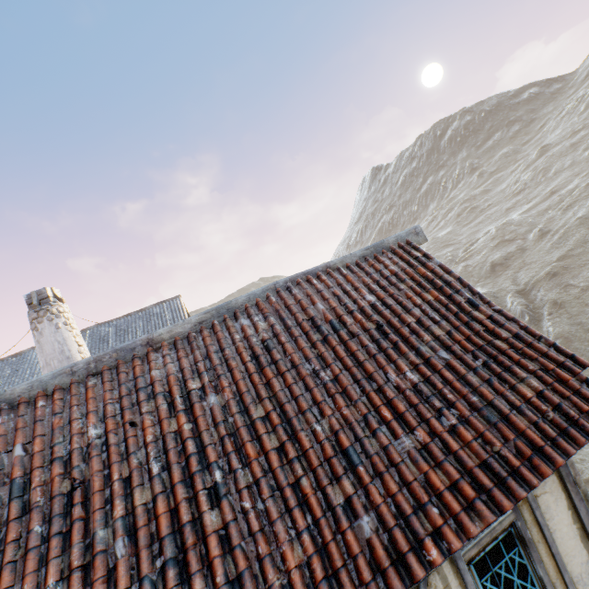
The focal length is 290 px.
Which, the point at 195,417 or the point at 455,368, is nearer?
the point at 195,417

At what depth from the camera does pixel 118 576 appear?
2674 mm

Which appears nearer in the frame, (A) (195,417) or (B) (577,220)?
(A) (195,417)

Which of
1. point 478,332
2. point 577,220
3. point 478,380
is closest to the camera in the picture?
point 478,380

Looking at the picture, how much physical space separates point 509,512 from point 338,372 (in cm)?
239

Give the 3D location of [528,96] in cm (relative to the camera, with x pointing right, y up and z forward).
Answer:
(5875, 4975, 7388)

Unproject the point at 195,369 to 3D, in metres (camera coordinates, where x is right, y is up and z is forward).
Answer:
(-1.40, -1.06, 4.17)

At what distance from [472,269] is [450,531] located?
38.5 metres

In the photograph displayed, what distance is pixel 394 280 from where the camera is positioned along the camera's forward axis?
5145 mm

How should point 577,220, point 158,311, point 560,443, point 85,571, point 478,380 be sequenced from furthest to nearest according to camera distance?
1. point 577,220
2. point 158,311
3. point 478,380
4. point 560,443
5. point 85,571

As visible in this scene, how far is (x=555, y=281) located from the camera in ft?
82.2

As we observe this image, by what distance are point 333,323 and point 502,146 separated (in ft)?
294

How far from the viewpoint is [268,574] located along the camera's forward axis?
8.53 ft

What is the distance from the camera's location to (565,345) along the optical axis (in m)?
20.1

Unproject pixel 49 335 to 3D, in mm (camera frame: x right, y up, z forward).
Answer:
(-5134, -857, 6164)

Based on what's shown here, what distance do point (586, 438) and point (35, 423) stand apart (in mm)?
6498

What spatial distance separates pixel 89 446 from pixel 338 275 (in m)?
4.29

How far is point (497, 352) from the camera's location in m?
4.08

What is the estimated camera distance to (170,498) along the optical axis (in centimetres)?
312

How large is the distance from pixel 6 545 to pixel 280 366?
10.6ft

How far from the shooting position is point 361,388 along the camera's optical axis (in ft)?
12.6

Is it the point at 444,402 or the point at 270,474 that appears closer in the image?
the point at 270,474

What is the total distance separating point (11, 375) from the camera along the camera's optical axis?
13422 millimetres
